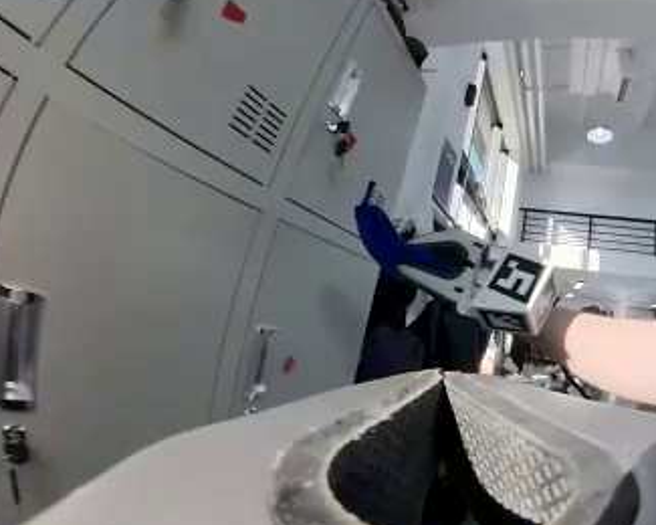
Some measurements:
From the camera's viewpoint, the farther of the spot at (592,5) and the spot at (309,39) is the spot at (592,5).
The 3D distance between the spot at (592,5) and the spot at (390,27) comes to 1.102 meters.
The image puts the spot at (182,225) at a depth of 0.333 meters.
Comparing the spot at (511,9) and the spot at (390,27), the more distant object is the spot at (511,9).
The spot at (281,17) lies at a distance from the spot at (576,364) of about 0.592 meters.
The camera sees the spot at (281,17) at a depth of 0.348 meters.
